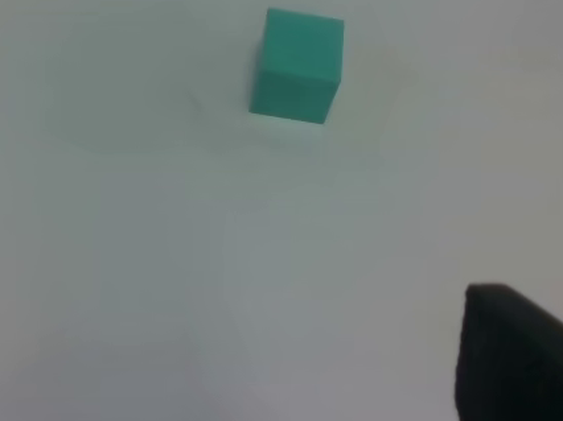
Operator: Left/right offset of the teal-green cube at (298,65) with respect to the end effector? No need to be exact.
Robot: Right: 2 inches.
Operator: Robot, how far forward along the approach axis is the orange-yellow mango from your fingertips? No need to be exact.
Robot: I'd need a view that shows the orange-yellow mango, and this one doesn't.
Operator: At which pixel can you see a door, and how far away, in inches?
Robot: I can't tell, because I don't see any door.
